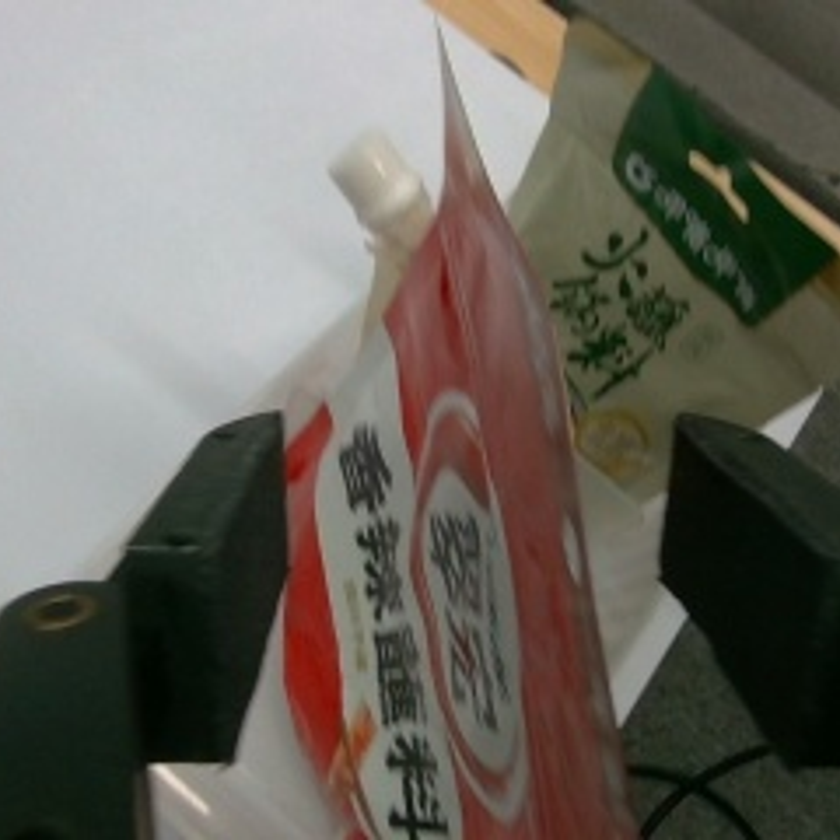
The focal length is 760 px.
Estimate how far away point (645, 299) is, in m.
0.262
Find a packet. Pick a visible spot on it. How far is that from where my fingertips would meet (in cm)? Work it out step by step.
Where the fingertips would meet: at (471, 464), depth ≈ 11.2 cm
Packet: at (719, 316), depth ≈ 24.7 cm
Forward = object depth - fingertip depth = 24.7 - 11.2 = 13.5 cm
Right of the fingertips ≈ 9.2 cm
Down from the fingertips ≈ -4.0 cm
Total distance = √(forward² + right² + down²) = √(13.5² + 9.2² + (-4.0)²) = 16.8 cm
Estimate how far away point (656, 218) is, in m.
0.246
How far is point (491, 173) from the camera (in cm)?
40.2
